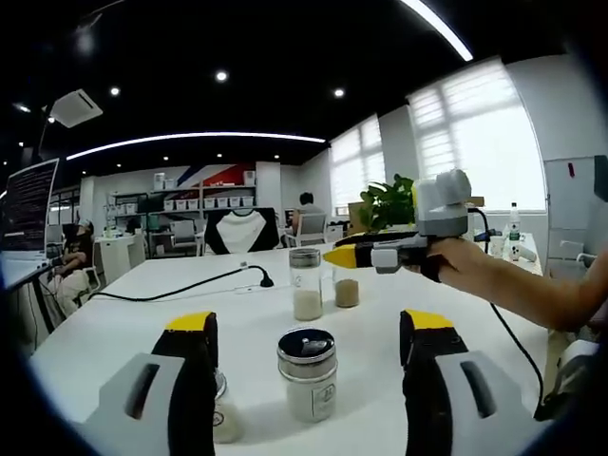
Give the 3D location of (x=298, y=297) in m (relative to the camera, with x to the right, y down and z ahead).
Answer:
(-0.020, 0.121, 0.324)

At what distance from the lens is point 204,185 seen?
4460mm

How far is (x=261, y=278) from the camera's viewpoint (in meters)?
0.575

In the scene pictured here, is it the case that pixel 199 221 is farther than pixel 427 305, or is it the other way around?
pixel 199 221

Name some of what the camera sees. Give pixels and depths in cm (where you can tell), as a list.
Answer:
- black cable [180, 288]
- dark-lidded jar [308, 373]: 10.9 cm

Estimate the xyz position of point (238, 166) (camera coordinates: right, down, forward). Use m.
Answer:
(-1.912, -1.592, 4.922)

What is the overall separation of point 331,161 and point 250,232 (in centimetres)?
359.1

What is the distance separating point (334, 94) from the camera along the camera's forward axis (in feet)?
7.795

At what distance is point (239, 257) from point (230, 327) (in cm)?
64.4

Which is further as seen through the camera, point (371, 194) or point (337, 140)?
point (337, 140)

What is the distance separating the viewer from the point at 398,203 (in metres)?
0.818

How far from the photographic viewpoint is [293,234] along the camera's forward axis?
2805 millimetres

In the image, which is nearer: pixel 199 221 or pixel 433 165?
pixel 433 165

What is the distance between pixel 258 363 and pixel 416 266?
0.774 feet

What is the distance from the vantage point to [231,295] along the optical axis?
43.4cm

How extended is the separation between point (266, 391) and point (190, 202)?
16.739 ft

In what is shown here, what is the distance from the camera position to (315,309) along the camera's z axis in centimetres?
32.7

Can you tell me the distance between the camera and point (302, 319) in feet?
1.061
